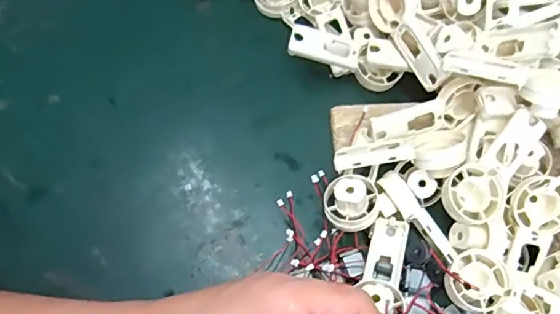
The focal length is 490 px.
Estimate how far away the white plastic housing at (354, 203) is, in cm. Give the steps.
Opposite edges: (351, 174), (351, 232)
Physical span ≈ 4.1 cm
Span in the image = 232 - 174 = 58 px
Distance = focal length * physical span / span in the image = 490 * 4.1 / 58 = 34.6 cm
